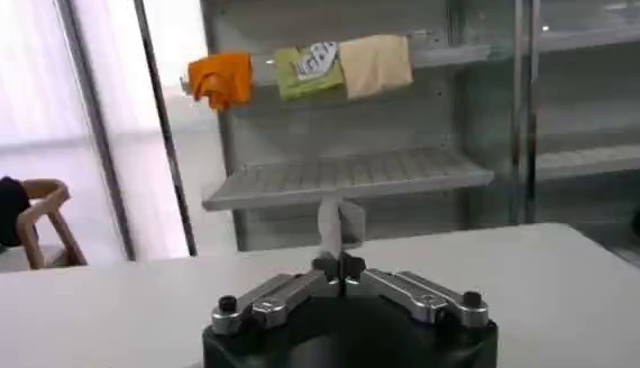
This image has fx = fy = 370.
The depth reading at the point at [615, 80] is 134.3 centimetres.
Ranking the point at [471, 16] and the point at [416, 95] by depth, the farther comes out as the point at [416, 95].
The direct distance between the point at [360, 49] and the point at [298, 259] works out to 69.6 centimetres.
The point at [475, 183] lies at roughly 110.8 centimetres from the camera.
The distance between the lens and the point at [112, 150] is 182.2 centimetres.
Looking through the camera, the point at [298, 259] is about 57.5 centimetres away.
